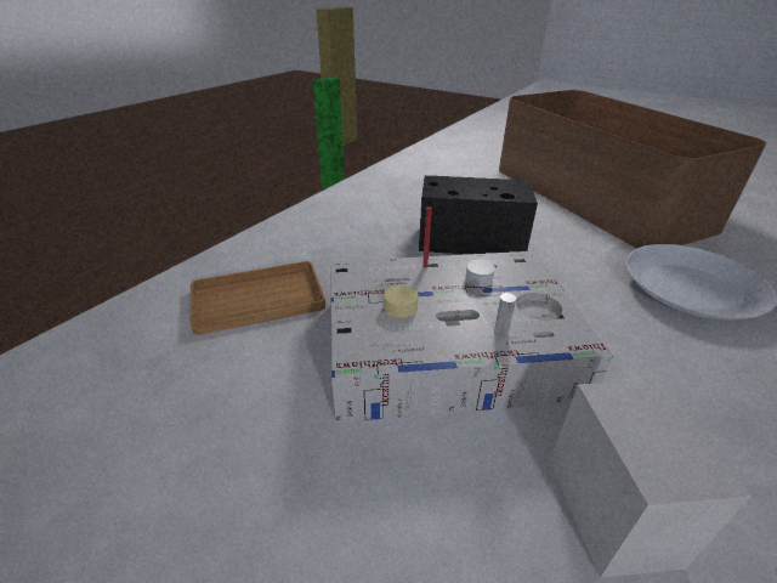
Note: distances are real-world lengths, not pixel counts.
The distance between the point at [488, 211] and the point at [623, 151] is 18.7 centimeters.
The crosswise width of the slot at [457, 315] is 1.3 centimeters.
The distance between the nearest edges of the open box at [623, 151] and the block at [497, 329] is 18.1 centimeters.
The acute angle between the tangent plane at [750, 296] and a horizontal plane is 34°.
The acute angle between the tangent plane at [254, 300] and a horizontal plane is 0°.
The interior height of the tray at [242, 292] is 0.8 centimeters.
